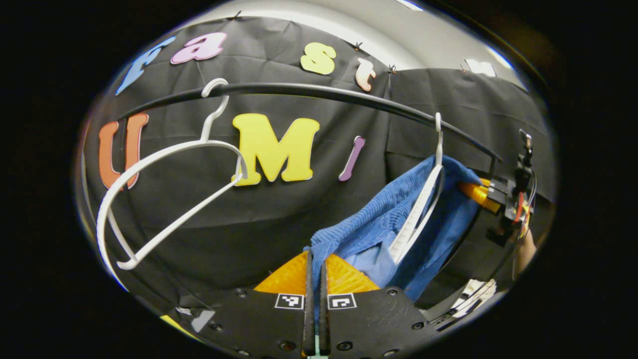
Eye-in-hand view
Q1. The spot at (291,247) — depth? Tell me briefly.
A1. Maybe 0.790 meters.

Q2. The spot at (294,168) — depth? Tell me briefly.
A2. Maybe 0.603 meters.

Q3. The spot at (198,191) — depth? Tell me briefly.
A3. Maybe 0.421 meters.

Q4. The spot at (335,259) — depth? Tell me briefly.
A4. Maybe 0.119 meters.

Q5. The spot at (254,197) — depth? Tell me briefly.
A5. Maybe 0.547 meters.

